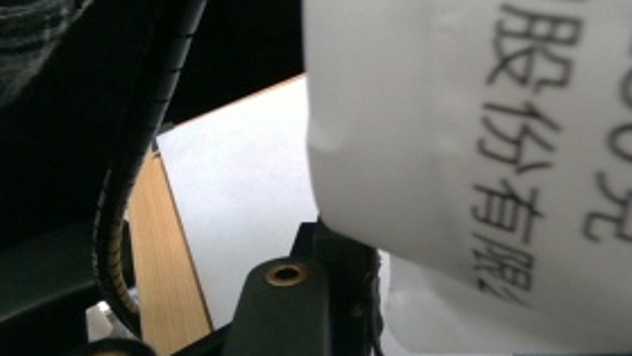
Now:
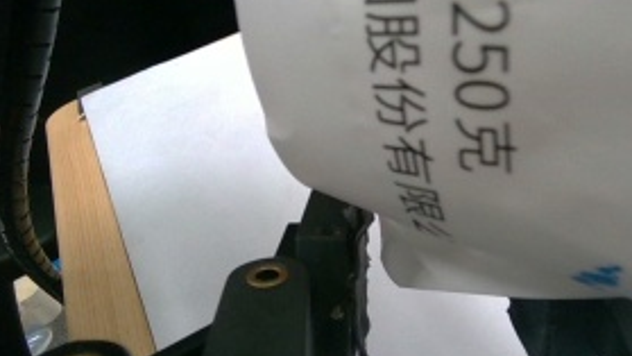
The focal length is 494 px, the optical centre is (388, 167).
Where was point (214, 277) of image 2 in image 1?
hidden
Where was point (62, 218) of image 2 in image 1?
[139, 253]
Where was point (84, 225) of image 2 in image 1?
[160, 261]
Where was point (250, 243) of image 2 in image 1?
hidden
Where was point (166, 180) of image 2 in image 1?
[236, 221]
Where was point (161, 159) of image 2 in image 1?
[232, 201]
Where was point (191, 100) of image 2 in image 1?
[258, 144]
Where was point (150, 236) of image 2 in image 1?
[222, 277]
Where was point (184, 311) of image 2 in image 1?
hidden
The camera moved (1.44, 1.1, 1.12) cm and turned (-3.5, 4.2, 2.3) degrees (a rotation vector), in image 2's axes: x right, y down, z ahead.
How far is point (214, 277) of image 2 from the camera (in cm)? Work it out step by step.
Same point in image 1: hidden, so can't triangulate
Estimated depth ≈ 21.5 cm
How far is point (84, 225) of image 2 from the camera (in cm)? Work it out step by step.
Same point in image 1: (160, 261)
Lens distortion: small
With the camera's turn undone = (160, 261) rotated by (3.5, -4.2, -2.3) degrees = (121, 243)
Parallax in x = 121 - 84 = 37 px
Pixels from centre = 121 - 388 = -267 px
Depth = (focal length × move right - pixels from centre × move ahead) / parallax = (494 × 1.44 - (-267) × 1.12) / 37 = (711.36 - (-299.04)) / 37 = 1010.4 / 37 = 27.3 cm
